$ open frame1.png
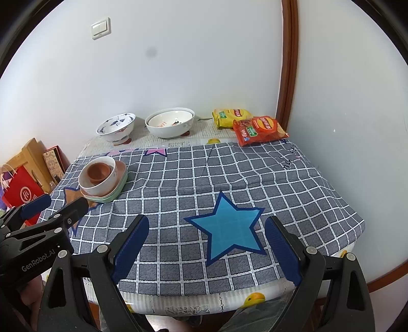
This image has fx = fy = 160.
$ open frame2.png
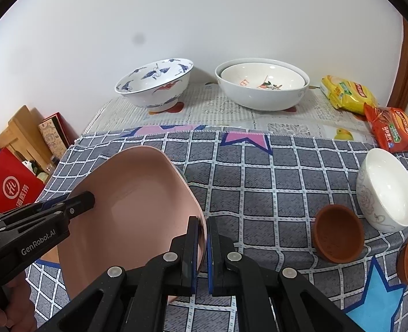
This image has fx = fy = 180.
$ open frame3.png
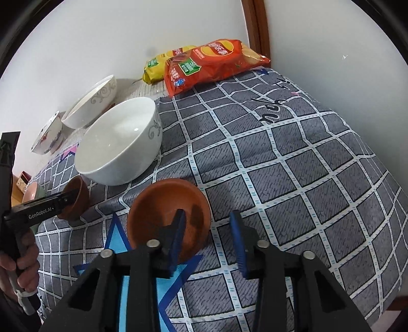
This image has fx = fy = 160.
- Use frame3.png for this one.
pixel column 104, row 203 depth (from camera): 6in
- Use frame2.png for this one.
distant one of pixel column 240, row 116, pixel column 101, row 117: Pixel column 101, row 117
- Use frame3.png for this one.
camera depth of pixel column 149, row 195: 5in
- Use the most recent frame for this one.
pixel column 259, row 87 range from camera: 9in
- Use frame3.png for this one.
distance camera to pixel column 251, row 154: 6in
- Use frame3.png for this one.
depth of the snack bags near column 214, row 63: 9in
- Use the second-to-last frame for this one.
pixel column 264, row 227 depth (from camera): 7in
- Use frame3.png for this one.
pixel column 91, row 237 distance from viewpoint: 6in
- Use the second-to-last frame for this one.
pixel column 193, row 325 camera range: 5in
